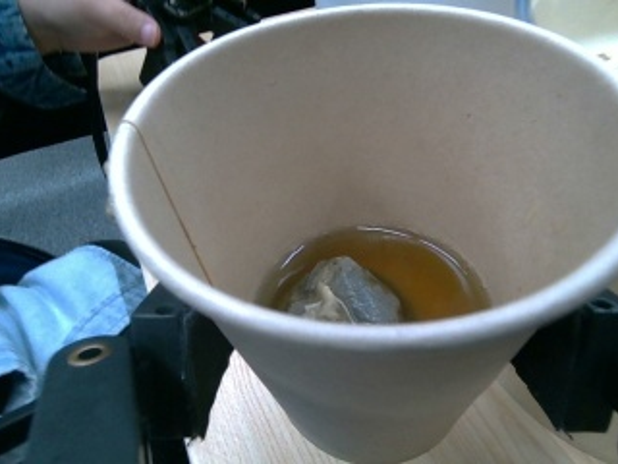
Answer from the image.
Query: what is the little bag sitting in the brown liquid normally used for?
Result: making tea
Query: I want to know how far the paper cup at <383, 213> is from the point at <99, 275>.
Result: Roughly 238 millimetres in a straight line.
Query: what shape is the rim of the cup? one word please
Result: round
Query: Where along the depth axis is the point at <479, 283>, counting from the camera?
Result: Roughly 105 millimetres.
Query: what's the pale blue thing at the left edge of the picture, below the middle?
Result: light blue denim fabric
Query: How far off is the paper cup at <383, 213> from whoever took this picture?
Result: It's about 123 millimetres away.
